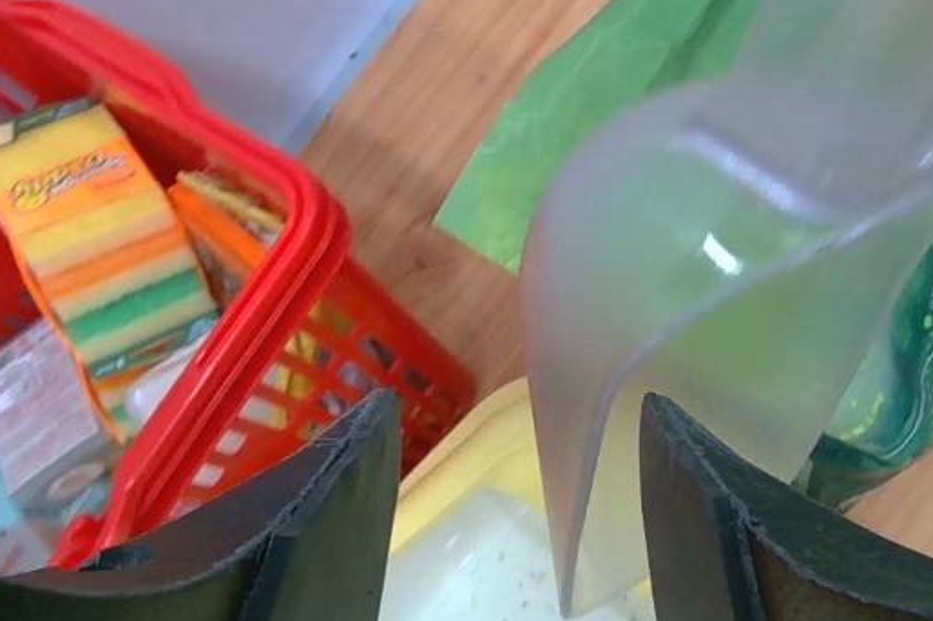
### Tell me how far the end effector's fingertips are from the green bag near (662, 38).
roughly 14.6cm

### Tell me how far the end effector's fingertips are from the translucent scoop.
roughly 7.0cm

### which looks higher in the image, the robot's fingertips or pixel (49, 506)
the robot's fingertips

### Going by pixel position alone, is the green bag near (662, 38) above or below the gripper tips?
above

